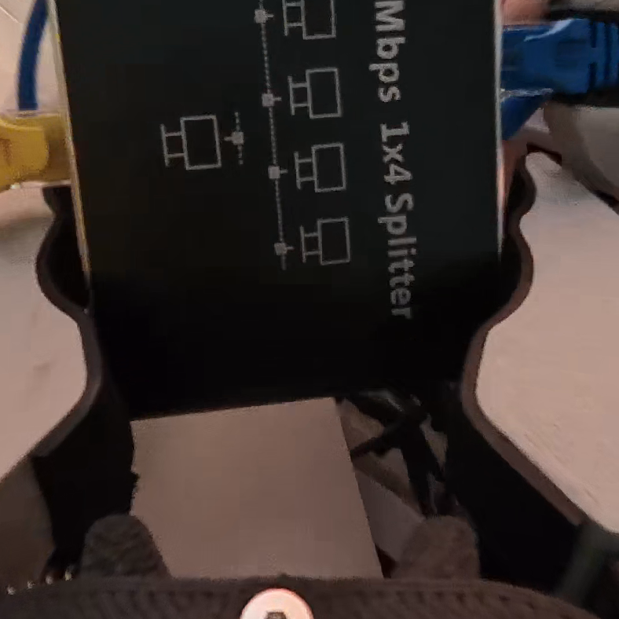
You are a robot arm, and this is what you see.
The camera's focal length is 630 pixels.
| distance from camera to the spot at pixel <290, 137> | 9 cm |
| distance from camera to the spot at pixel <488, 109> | 9 cm |
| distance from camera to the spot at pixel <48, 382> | 8 cm |
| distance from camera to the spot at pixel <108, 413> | 8 cm |
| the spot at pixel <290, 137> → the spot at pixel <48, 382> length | 4 cm |
